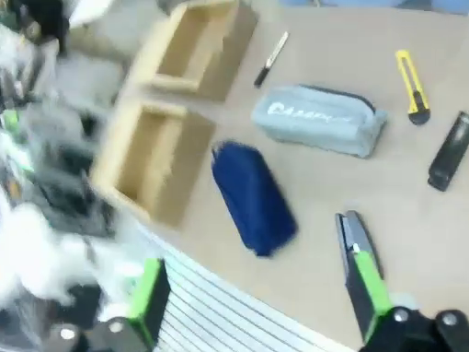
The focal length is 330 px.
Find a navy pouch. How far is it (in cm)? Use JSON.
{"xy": [261, 215], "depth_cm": 51.5}
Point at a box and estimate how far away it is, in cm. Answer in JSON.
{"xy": [191, 54], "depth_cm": 85.1}
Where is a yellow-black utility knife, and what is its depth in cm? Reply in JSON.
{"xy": [418, 111], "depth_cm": 45.8}
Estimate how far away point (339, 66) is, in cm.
57.8
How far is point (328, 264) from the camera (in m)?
0.503
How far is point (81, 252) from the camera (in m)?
0.810
